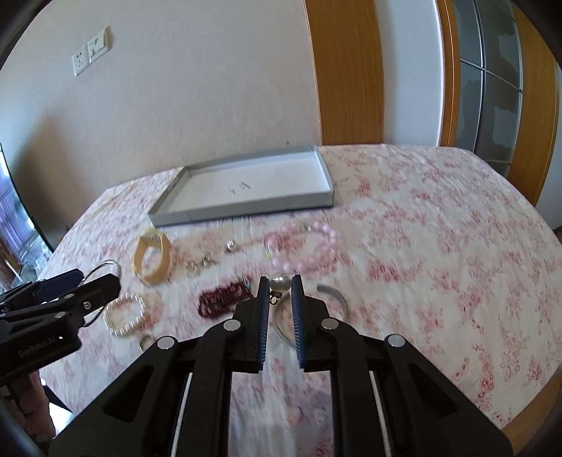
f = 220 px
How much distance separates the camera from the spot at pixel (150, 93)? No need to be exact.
Approx. 40 cm.

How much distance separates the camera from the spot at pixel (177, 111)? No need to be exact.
Approx. 45 cm.

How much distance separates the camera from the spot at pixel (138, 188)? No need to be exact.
Approx. 49 cm.

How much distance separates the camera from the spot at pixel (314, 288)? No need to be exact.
Approx. 21 cm.

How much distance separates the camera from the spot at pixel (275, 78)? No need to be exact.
Approx. 41 cm.

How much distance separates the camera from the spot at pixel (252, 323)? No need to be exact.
Approx. 8 cm.

